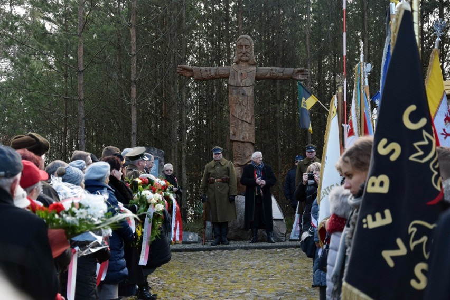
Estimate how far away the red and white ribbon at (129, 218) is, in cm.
634.8
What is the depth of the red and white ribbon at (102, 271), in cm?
582.8
